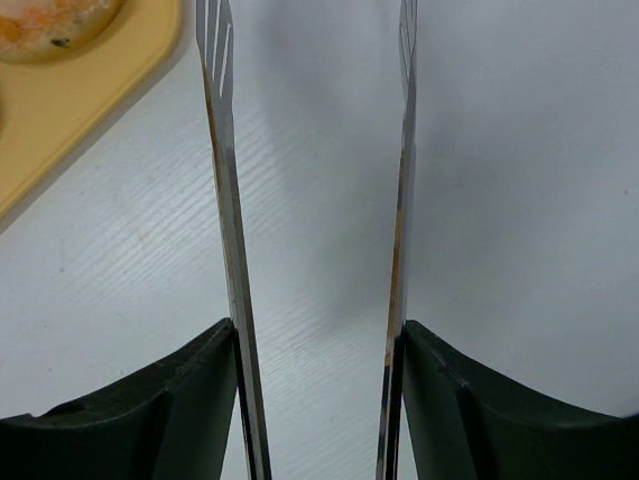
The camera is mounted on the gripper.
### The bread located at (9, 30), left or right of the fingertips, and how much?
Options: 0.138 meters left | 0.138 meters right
0.138 meters left

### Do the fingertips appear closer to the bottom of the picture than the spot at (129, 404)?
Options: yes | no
no

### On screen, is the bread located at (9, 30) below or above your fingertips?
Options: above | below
above

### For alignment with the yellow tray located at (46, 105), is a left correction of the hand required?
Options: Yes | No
Yes

